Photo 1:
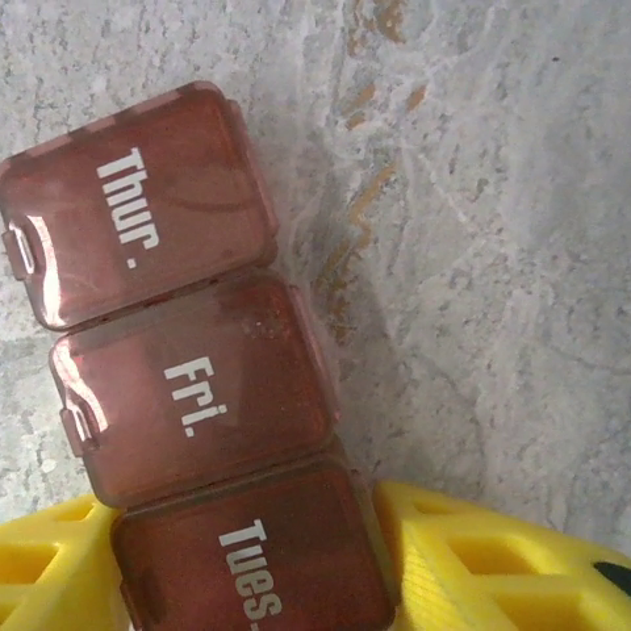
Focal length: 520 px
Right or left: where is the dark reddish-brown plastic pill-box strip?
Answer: Left.
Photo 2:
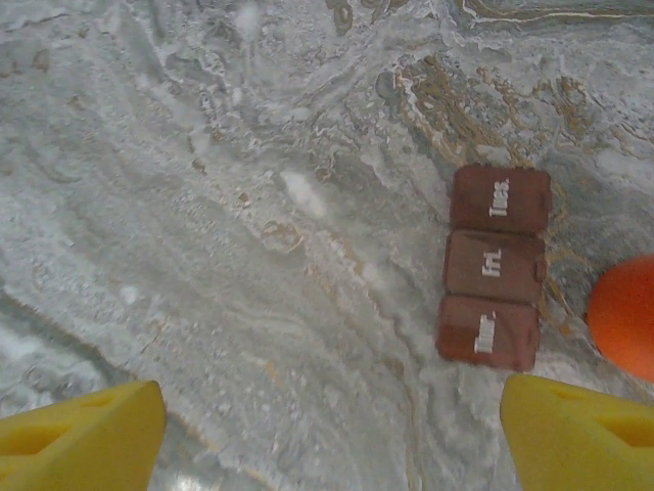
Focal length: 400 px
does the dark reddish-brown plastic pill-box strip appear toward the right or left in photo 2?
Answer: Right.
